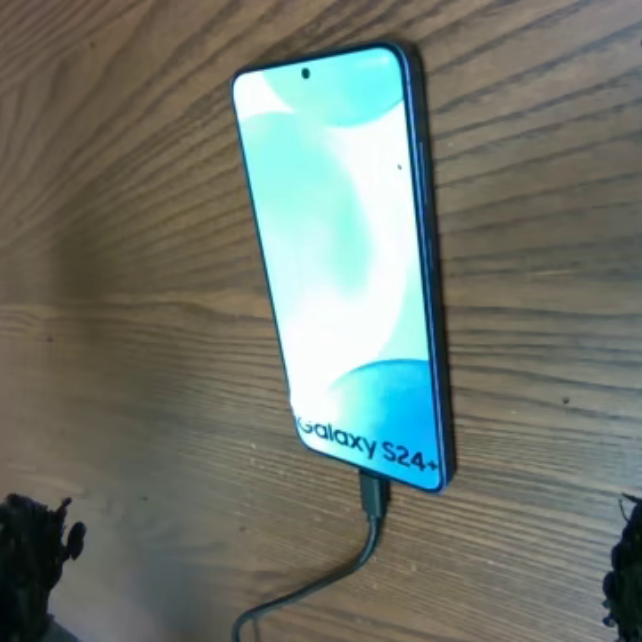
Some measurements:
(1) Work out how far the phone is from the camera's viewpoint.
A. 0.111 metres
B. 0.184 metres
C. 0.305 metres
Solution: B
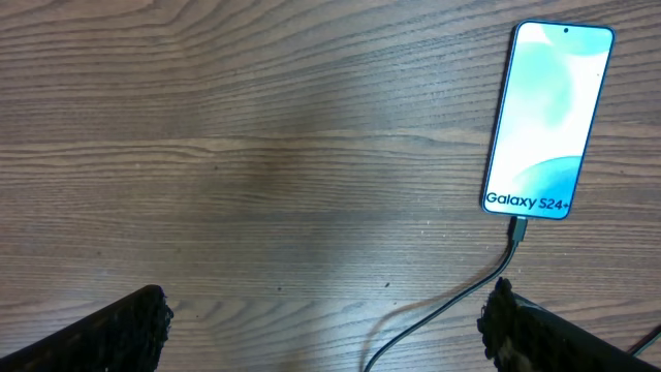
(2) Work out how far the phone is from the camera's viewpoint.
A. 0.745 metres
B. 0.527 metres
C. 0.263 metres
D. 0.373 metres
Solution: C
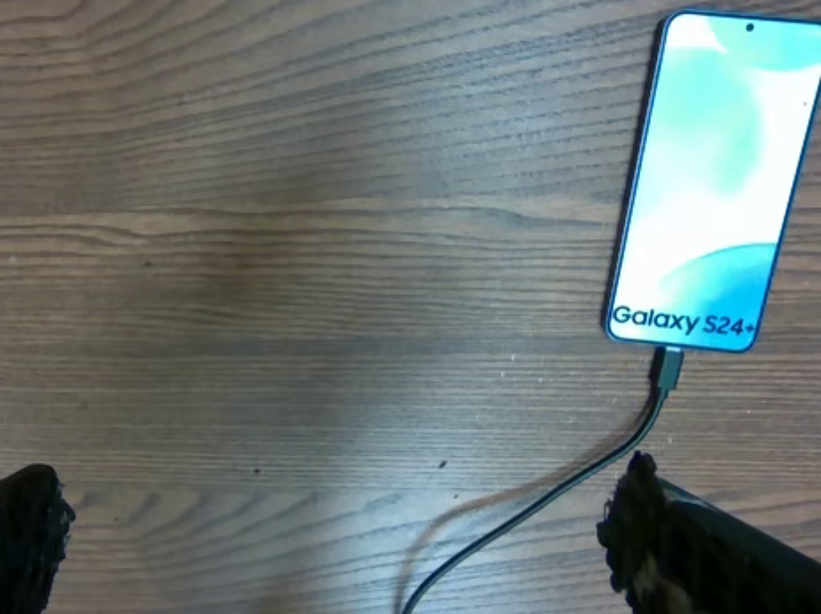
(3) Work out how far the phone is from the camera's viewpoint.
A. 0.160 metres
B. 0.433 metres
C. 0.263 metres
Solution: C
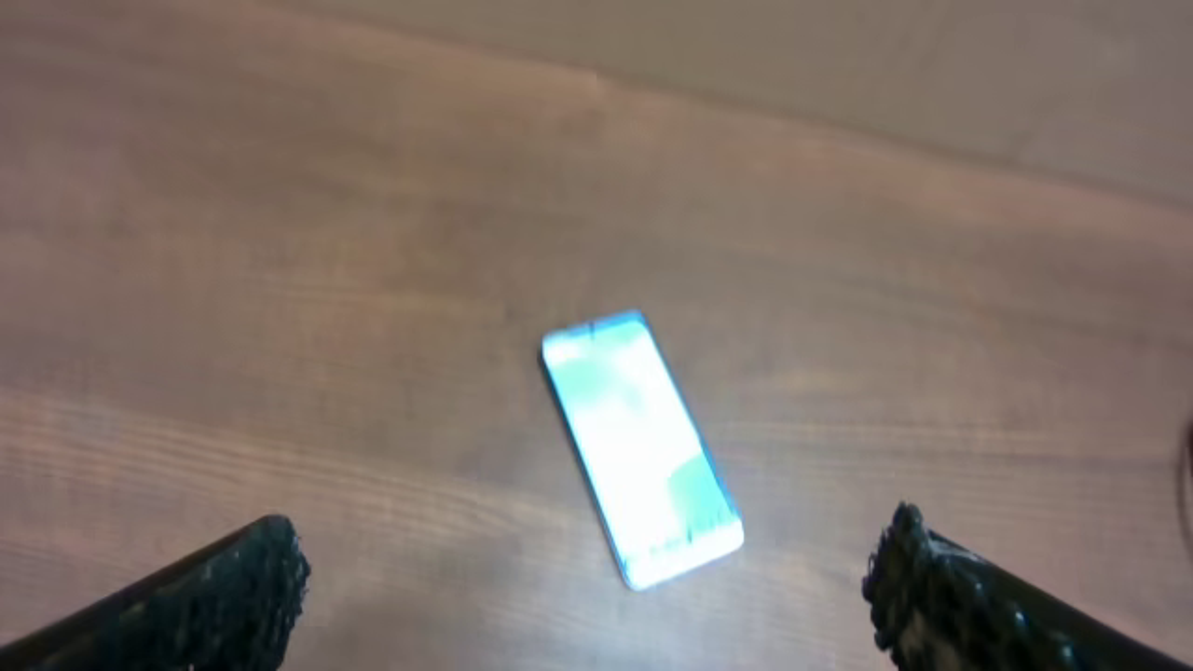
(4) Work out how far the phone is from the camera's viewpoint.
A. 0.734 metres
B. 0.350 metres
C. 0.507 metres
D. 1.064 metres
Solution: B
